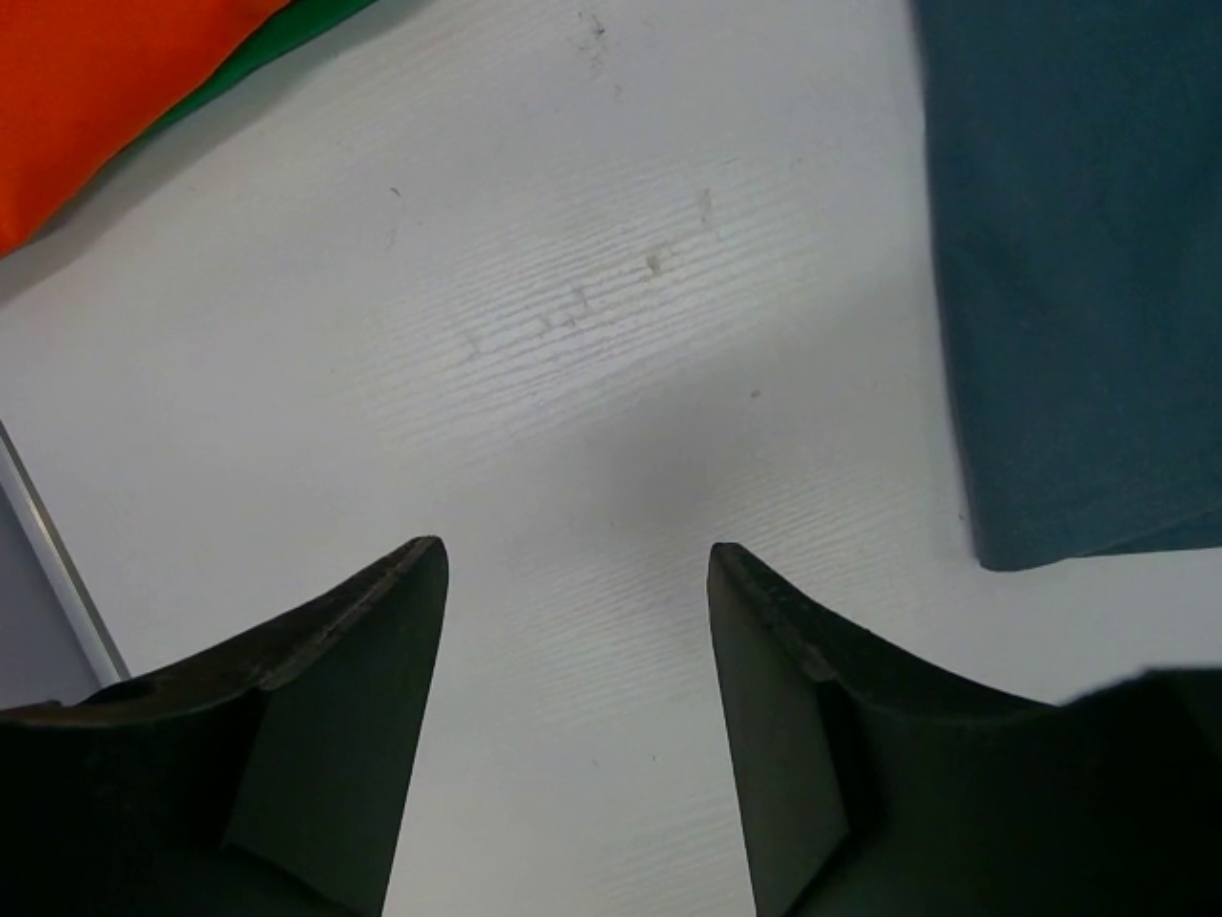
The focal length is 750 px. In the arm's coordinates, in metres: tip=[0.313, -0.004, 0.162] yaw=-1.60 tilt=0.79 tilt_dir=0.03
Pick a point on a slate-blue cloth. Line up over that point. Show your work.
Slate-blue cloth: at (1075, 109)
Spot straight below the gripper: (610, 478)
Offset right in the picture ~ 0.163 m
Offset up in the picture ~ 0.133 m
Picture right, in the arm's axes = (cos(yaw), sin(yaw)) = (cos(-1.60), sin(-1.60)) = (-0.029, -1.000)
Picture up, in the arm's axes = (-sin(yaw), cos(yaw)) = (1.000, -0.029)
Move = offset right * picture right + offset up * picture up = 0.163 * (-0.029, -1.000) + 0.133 * (1.000, -0.029) = (0.128, -0.167) m
Goal = tip + move = (0.313, -0.004) + (0.128, -0.167) = (0.441, -0.171) m
Distance to move = sqrt(0.128**2 + (-0.167)**2) = 0.210 m
Lined up already (within 0.02 m)? 0.210 >= 0.02, so no
